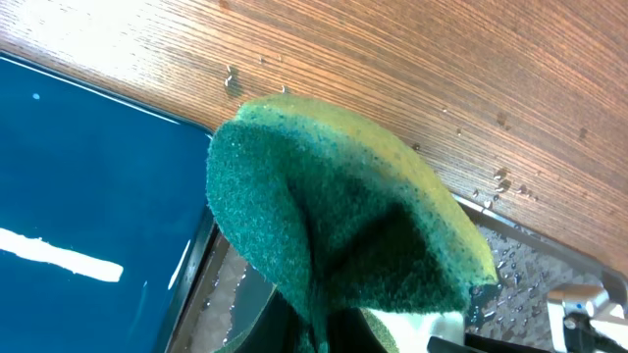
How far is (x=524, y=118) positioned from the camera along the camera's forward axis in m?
0.254

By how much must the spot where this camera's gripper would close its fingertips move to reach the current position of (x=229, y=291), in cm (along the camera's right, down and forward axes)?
(-6.3, 5.1, 14.1)

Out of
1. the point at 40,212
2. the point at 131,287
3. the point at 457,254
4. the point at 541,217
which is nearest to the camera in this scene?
the point at 457,254

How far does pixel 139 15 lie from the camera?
18.3 centimetres

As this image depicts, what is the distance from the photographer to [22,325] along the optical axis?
0.692ft

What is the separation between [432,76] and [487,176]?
0.097 meters

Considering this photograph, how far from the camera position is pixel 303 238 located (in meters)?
0.077

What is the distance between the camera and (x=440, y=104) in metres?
0.236

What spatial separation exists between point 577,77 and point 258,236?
11.91 inches

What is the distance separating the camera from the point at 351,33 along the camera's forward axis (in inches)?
8.29

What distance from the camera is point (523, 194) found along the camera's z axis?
274mm

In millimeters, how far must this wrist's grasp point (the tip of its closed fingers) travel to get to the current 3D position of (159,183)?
152

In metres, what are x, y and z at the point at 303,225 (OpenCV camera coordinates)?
(-0.003, 0.012, 0.078)

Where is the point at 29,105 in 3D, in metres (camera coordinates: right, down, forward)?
(-0.163, -0.041, 0.180)

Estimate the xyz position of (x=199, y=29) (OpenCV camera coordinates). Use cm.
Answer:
(-7.0, -8.9, 19.1)

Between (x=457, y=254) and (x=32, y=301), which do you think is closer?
(x=457, y=254)

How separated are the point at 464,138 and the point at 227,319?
230mm

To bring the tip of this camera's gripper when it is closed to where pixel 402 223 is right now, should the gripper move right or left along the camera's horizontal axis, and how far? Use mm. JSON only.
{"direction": "right", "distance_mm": 20}

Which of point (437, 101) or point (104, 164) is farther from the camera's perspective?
point (437, 101)

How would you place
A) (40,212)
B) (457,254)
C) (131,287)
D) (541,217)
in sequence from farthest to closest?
(541,217), (131,287), (40,212), (457,254)

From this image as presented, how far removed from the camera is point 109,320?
0.223 meters

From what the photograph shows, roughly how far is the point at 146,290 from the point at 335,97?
18.9cm

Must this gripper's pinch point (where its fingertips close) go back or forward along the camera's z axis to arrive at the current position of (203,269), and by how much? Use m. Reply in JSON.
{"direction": "forward", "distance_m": 0.132}

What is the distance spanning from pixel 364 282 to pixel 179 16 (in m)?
0.189

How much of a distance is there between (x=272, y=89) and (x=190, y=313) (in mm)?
172

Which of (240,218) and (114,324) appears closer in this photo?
(240,218)

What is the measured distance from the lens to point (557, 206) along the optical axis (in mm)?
285
